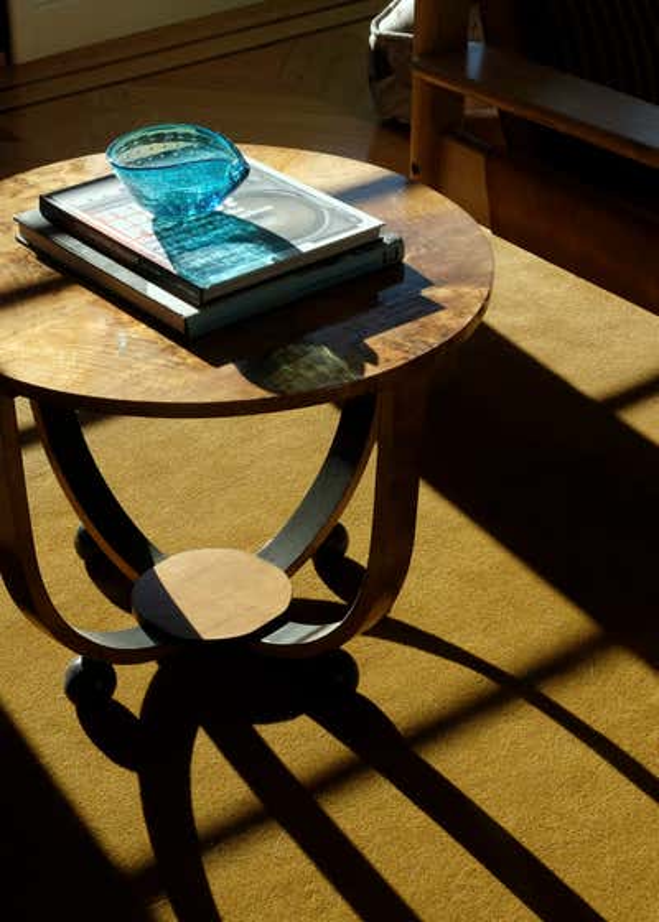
I need the length of the round wooden shelf located at <211, 595>. Answer in metres. Number only.
0.16

How long do you think the turquoise glass bowl located at <177, 168> is? Answer in metres. Number only.
0.13

Would you say the book spine located at <299, 284> is wider than 0.061m? Yes or no?
No

How far does the curved wooden table leg located at <383, 529> lie from the point of view of this shot? Answer in metres. Number only.
2.21

